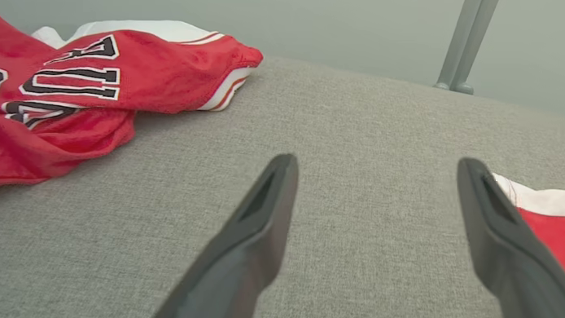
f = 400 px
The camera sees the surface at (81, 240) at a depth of 22.8 cm.
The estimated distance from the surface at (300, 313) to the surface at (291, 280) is 1.8 cm.
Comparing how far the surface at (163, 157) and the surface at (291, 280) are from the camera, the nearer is the surface at (291, 280).
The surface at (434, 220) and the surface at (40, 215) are 22.7 cm apart.
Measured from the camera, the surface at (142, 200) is 25.0 cm away.
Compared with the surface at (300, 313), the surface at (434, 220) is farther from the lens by 5.0 cm.
